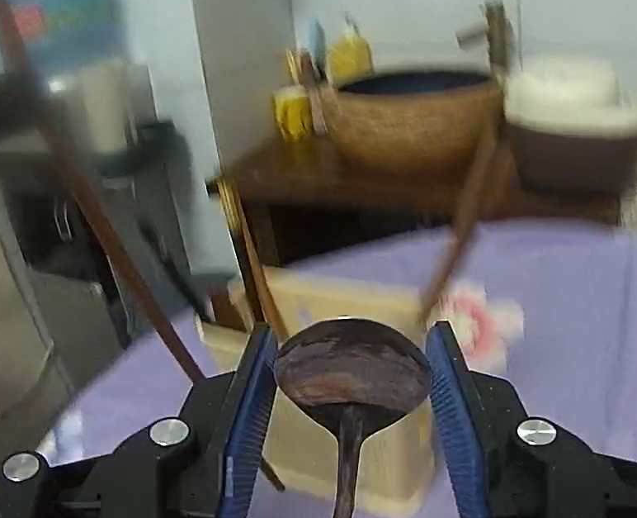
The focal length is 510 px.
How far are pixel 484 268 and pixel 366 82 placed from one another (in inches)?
24.82

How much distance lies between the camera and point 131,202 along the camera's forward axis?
1038 millimetres

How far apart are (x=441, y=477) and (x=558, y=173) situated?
52.7cm

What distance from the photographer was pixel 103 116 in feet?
2.804

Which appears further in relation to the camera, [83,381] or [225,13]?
[83,381]

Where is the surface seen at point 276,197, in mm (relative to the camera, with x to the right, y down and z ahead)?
(-82, -118, 968)

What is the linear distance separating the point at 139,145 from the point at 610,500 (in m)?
0.980

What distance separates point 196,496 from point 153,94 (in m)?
1.108

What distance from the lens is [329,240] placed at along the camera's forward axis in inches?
49.90

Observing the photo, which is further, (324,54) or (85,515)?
(324,54)

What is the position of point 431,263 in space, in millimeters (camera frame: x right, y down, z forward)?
(135, 6, 600)

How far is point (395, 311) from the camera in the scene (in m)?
0.319

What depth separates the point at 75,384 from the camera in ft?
4.267

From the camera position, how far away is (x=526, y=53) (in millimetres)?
1039

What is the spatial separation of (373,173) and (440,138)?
0.151 m

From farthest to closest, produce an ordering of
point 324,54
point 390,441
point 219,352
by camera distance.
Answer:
point 324,54 > point 219,352 > point 390,441

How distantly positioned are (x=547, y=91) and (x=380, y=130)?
11.67 inches

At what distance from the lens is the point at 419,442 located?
30.8cm

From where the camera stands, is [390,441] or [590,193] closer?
[390,441]

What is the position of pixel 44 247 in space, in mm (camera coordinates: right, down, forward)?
(-650, -13, 1081)

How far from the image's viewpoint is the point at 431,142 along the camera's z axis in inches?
32.69

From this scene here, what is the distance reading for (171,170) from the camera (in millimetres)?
1137

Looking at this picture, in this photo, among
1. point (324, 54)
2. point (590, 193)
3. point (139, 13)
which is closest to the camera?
point (590, 193)
